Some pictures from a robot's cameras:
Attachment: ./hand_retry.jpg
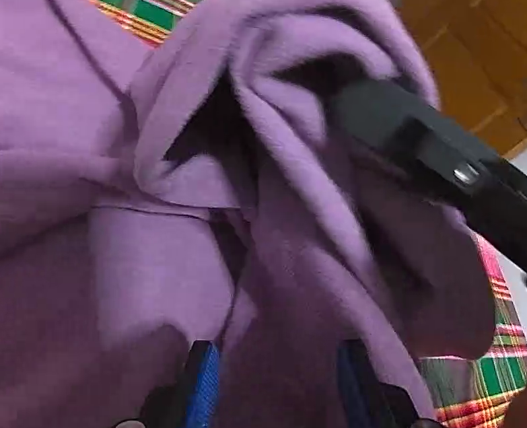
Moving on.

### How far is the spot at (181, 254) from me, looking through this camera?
~16 centimeters

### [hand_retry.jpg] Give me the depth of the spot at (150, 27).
~28 centimeters

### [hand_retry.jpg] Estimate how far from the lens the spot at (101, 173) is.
~15 centimeters

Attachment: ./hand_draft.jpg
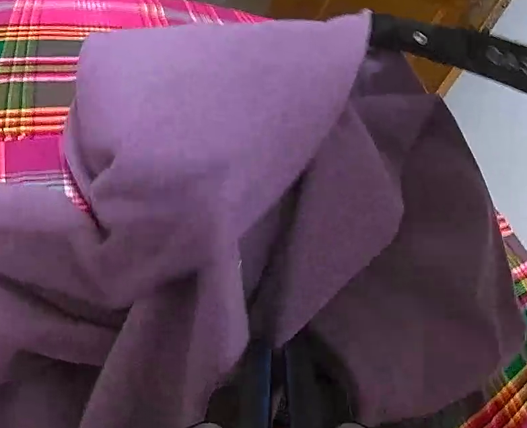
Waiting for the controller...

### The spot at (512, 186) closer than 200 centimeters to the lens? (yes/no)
yes

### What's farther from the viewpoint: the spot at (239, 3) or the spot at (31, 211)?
the spot at (239, 3)

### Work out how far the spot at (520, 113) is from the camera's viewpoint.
~103 centimeters

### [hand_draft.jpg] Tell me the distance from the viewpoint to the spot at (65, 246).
~15 centimeters

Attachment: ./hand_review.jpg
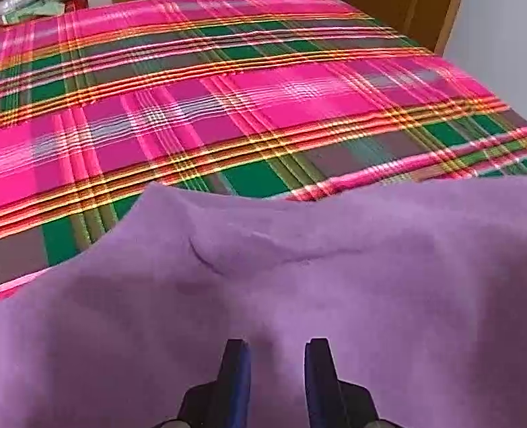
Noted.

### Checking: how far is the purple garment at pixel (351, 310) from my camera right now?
~18 centimeters

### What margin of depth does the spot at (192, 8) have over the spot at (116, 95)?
~19 centimeters

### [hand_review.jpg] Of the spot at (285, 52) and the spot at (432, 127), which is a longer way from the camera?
the spot at (285, 52)

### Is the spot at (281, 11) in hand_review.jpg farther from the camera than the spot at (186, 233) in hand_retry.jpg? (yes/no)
yes

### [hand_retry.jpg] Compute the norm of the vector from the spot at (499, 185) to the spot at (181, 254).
~12 centimeters

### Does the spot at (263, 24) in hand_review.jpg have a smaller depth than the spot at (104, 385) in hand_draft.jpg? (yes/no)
no

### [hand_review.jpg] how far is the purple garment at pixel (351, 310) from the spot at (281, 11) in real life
~51 centimeters

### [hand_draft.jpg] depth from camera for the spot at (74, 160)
~20 centimeters

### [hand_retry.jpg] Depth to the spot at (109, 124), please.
~18 centimeters

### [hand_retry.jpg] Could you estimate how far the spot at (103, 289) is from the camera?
~14 centimeters

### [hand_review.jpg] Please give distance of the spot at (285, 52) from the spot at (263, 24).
~10 centimeters

